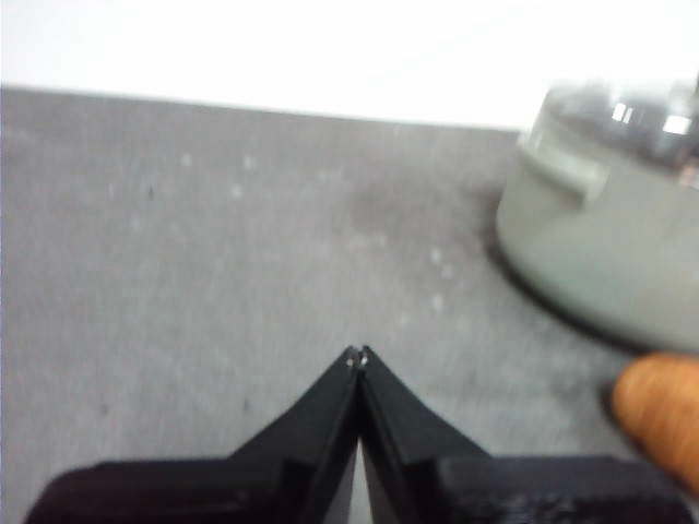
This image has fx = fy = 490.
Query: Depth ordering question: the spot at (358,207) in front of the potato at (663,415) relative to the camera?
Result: no
